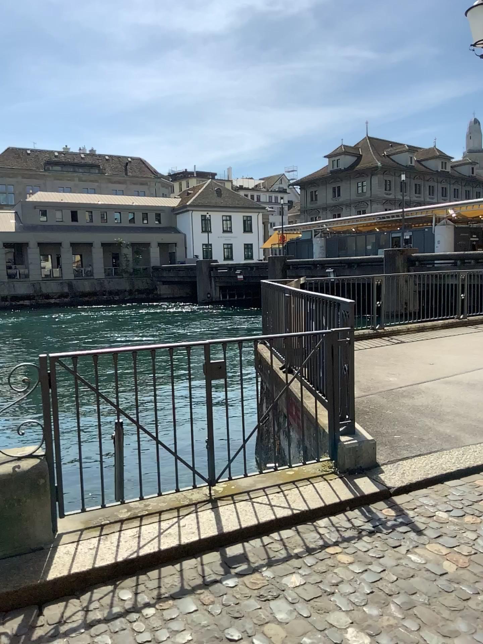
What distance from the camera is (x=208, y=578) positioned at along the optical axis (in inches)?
104

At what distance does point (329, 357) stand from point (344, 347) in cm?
15

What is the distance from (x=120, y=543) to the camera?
3.01 m

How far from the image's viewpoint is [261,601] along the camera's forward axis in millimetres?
2439

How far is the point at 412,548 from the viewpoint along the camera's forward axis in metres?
2.78

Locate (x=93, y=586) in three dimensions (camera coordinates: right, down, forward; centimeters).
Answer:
(-75, 133, 267)

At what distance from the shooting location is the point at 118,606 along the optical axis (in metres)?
2.49

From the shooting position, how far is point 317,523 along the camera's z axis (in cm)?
315

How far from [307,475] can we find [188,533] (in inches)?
40.4

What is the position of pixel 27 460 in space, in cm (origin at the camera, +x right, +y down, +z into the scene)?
(-117, 77, 292)

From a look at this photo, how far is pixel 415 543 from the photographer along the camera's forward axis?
2828 mm

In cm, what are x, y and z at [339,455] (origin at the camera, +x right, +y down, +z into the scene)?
(71, 98, 389)

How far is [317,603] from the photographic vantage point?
2393 mm

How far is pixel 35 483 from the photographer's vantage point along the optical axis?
294 cm
